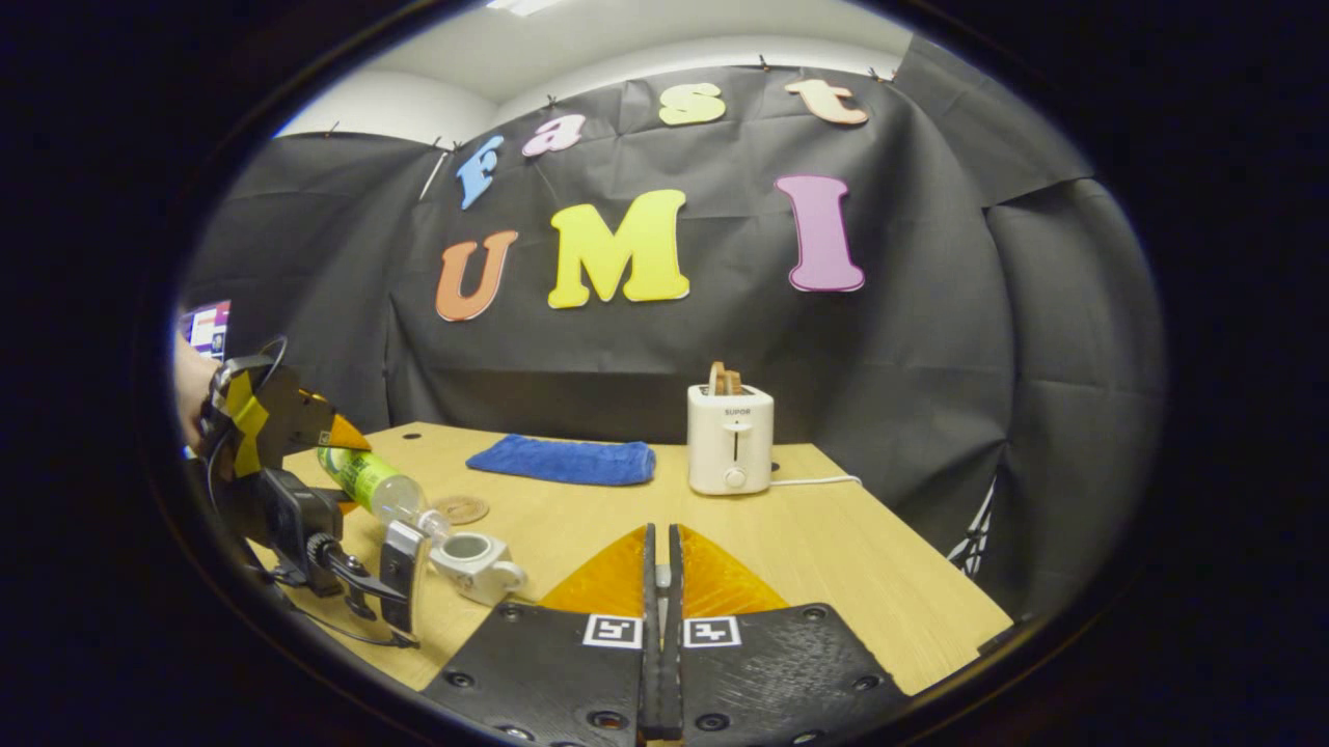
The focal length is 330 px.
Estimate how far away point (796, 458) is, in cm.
60.6
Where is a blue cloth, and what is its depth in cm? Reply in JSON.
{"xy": [546, 460], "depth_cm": 57.6}
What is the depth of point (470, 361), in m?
0.807
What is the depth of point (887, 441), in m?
0.579
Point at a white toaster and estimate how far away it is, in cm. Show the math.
Position in the image: (731, 418)
Edges: (687, 439), (771, 439)
Size in the image = 771 − 687 = 84 px
Physical size ≈ 12.4 cm
Depth = focal length × physical size / size in the image = 330 × 12.4 / 84 = 48.7 cm
